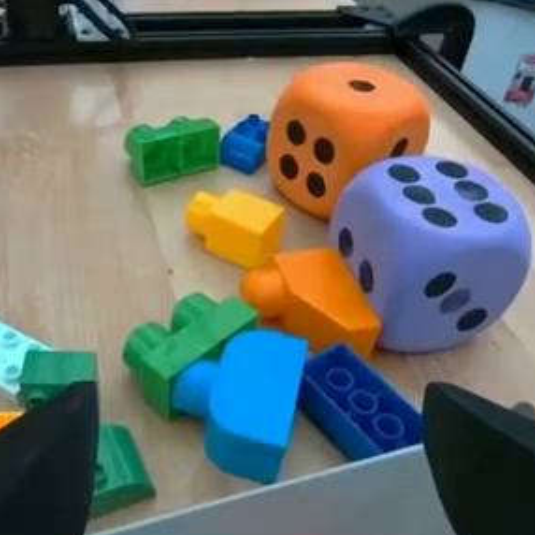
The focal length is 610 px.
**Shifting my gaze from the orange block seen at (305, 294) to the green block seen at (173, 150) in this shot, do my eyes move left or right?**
Left.

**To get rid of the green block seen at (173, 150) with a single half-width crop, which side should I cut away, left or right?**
Left.

